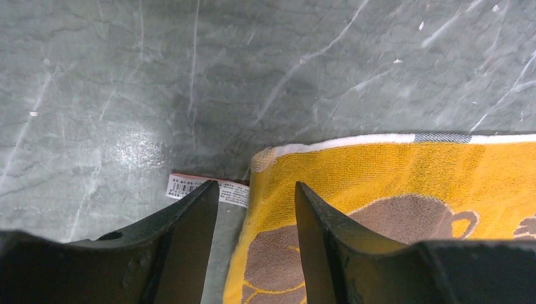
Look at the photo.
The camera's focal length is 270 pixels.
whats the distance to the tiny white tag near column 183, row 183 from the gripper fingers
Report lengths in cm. 4.1 centimeters.
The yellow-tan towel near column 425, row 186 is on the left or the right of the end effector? Right.
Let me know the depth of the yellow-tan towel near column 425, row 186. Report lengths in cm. 19.9 centimeters.
